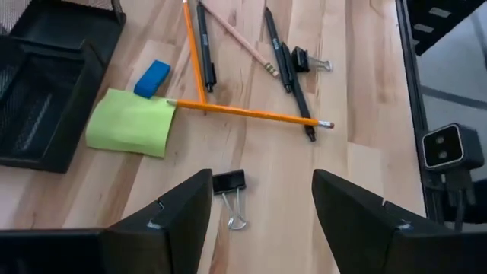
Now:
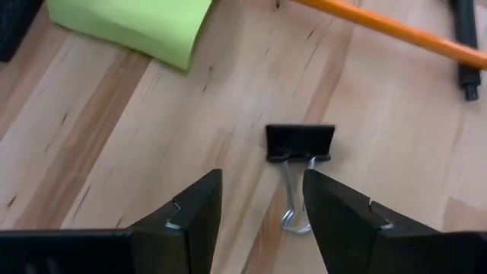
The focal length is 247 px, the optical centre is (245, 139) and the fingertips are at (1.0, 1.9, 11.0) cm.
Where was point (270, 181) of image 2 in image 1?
[218, 205]
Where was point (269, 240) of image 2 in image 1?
[223, 237]
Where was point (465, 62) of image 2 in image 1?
[306, 124]
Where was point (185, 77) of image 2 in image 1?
[163, 160]
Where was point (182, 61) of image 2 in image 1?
[160, 152]
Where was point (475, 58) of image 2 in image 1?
[307, 122]
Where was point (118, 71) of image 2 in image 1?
[126, 165]
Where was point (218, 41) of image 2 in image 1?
[177, 137]
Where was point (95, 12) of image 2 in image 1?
[112, 139]
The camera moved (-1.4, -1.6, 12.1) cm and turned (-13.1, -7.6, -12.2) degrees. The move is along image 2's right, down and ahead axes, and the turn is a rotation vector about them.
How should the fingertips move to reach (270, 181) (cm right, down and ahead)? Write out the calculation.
In image 1: (218, 205)
Lens distortion: small
With the camera's turn undone = (218, 205) rotated by (13.1, 7.6, 12.2) degrees = (244, 144)
Parallax in y = 144 - 181 = -37 px
Pixels from centre = 144 - 139 = 5 px
Depth = (focal length * move down - pixels from centre * move ahead) / parallax = (247 * (-1.6) - 5 * 12.1) / (-37) = (-395.2 - 60.5) / (-37) = -455.7 / (-37) = 12.3 cm
Right of the camera = (x - centre x) * depth / focal length = (270 - 245) * 12.3 / 247 = 1.2 cm
Down from the camera = (y - centre y) * depth / focal length = (181 - 139) * 12.3 / 247 = 2.1 cm
Offset = (right, down, depth) - fingertips = (1.2, 2.1, 12.3) - (1.0, 1.9, 11.0) = (0.2, 0.2, 1.3) cm
Between the fingers? maybe
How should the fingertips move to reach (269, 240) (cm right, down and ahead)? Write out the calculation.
In image 1: (223, 237)
Lens distortion: small
With the camera's turn undone = (223, 237) rotated by (13.1, 7.6, 12.2) degrees = (243, 173)
Parallax in y = 173 - 240 = -67 px
Pixels from centre = 173 - 139 = 34 px
Depth = (focal length * move down - pixels from centre * move ahead) / parallax = (247 * (-1.6) - 34 * 12.1) / (-67) = (-395.2 - 411.4) / (-67) = -806.6 / (-67) = 12.0 cm
Right of the camera = (x - centre x) * depth / focal length = (269 - 245) * 12.0 / 247 = 1.2 cm
Down from the camera = (y - centre y) * depth / focal length = (240 - 139) * 12.0 / 247 = 4.9 cm
Offset = (right, down, depth) - fingertips = (1.2, 4.9, 12.0) - (1.0, 1.9, 11.0) = (0.2, 3.0, 1.0) cm
Between the fingers? no
